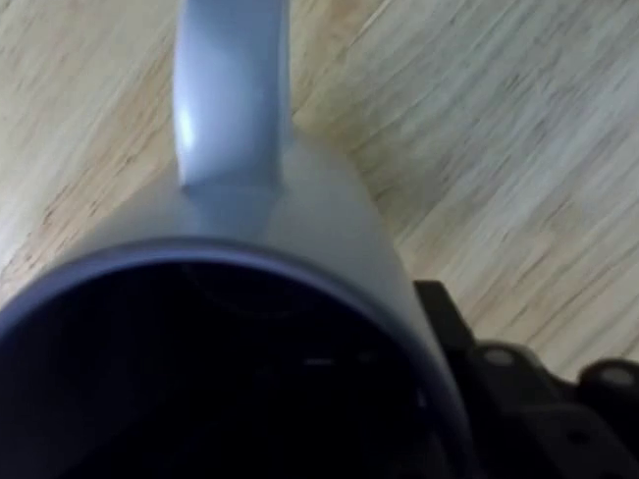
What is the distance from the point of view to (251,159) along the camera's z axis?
0.120 m

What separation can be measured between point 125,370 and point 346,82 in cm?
13.0

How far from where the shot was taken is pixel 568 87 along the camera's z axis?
248mm

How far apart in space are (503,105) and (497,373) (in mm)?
146

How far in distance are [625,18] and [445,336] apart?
15.3cm

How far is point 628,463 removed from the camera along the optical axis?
0.312 ft

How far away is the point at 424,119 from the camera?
0.252m

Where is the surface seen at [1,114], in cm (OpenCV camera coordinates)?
(-11.5, -4.5, 25.4)

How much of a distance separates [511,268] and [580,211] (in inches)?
1.21

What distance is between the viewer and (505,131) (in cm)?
25.3

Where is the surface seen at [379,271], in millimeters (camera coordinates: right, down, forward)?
(9, 5, 114)

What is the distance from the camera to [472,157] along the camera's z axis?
25.6 centimetres

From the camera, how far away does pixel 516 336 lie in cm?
27.6

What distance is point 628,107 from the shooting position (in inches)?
9.85

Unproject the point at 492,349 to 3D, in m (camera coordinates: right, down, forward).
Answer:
(0.031, 0.020, 0.134)

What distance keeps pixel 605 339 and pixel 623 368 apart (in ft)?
0.528

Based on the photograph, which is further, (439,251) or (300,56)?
(439,251)

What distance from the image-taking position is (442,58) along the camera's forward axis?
0.807 feet

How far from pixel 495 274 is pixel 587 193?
4.2cm
